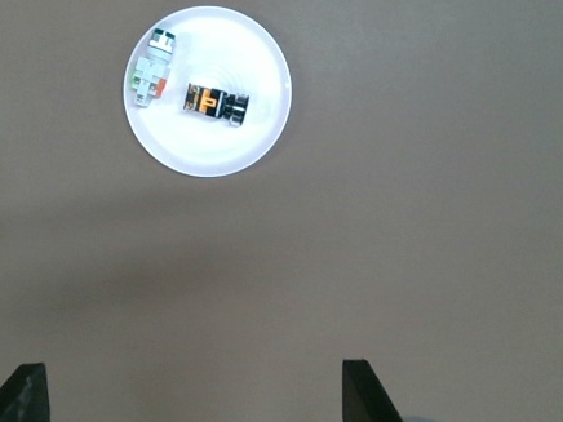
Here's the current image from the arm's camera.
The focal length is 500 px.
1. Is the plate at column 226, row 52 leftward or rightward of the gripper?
Right
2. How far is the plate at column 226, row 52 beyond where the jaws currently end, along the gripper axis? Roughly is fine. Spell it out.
Forty-one centimetres
